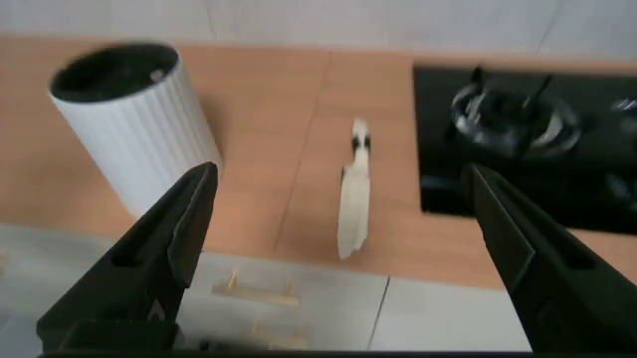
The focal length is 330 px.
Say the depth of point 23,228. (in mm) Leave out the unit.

489

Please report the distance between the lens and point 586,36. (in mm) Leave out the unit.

749

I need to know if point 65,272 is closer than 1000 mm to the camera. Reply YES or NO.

YES

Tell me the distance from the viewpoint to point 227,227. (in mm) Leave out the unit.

463

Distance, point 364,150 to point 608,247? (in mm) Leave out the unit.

351

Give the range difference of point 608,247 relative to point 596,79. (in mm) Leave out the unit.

-231

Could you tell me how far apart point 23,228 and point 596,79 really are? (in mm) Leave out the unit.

1064

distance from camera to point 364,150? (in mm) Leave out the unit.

527

